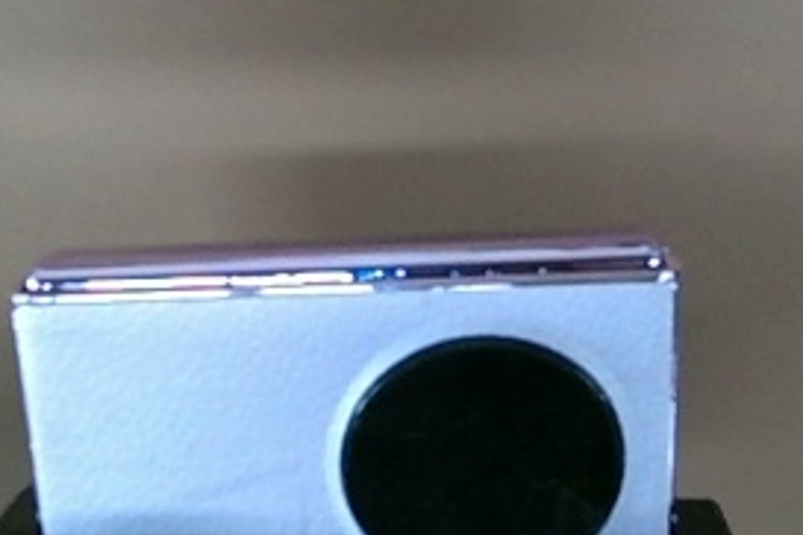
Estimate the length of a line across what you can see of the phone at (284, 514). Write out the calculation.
True size ≈ 7.2 cm
Opposite edges: (42, 514), (669, 514)
Apparent size = 669 - 42 = 627 px
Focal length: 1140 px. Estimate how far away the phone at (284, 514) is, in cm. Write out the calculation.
Depth = focal length × true size / apparent size = 1140 × 7.2 / 627 = 13.1 cm
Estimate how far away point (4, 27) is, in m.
0.213
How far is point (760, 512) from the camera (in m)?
0.258
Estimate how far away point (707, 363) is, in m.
0.246
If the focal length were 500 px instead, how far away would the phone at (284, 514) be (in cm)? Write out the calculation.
Depth = focal length × true size / apparent size = 500 × 7.2 / 627 = 5.7 cm
